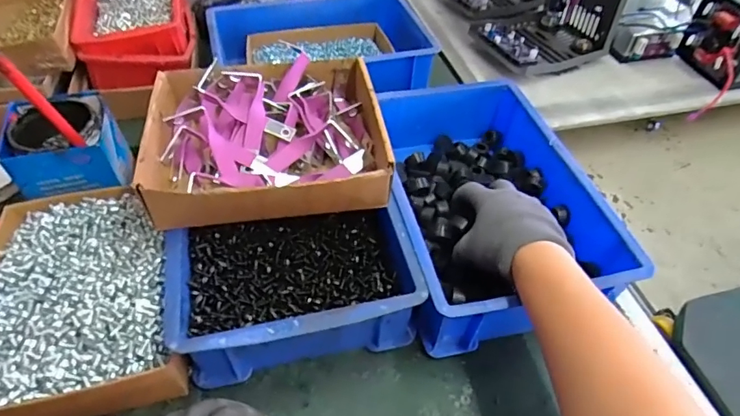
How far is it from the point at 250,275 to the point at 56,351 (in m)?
0.16

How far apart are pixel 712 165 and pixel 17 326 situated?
90.2cm

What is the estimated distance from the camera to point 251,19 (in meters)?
0.73

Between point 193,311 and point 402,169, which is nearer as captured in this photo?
point 193,311

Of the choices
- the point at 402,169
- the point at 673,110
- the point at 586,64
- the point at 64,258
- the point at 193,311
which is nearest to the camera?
the point at 193,311

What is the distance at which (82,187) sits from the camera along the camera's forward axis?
1.630 ft

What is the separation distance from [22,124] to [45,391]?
0.29 metres

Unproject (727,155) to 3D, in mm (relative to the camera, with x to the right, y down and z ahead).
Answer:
(565, -84, 759)

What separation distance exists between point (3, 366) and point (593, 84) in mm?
813

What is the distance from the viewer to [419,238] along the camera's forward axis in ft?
1.38

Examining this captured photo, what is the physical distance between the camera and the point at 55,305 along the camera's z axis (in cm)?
40.5

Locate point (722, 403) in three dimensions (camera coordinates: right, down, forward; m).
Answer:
(0.307, 0.171, 0.420)

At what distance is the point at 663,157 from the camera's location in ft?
2.49

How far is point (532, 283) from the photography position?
358mm

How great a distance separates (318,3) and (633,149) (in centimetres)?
55.5

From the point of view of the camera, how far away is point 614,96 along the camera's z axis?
0.74 metres

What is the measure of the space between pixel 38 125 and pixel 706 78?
94.8cm

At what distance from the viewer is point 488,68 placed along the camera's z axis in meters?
0.79

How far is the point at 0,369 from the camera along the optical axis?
37.1cm

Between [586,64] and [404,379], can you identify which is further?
[586,64]

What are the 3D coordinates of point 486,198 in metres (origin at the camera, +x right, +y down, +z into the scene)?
(0.108, -0.009, 0.446)

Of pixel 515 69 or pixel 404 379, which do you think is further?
pixel 515 69

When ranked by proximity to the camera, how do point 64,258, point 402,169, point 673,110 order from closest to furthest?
1. point 64,258
2. point 402,169
3. point 673,110
